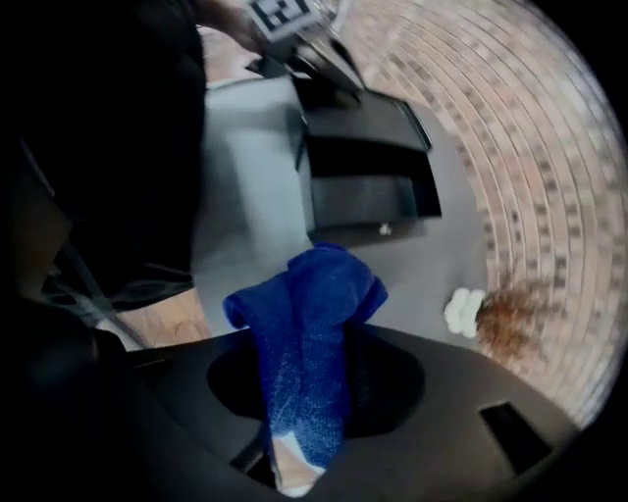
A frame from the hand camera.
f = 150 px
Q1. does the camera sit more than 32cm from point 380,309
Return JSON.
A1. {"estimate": false}

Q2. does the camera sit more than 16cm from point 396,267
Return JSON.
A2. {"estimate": true}

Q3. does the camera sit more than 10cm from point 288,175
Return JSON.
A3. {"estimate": true}

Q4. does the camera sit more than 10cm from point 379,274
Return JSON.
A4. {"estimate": true}

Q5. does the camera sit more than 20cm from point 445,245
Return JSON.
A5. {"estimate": true}

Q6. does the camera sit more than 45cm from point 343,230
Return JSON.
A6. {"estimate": false}

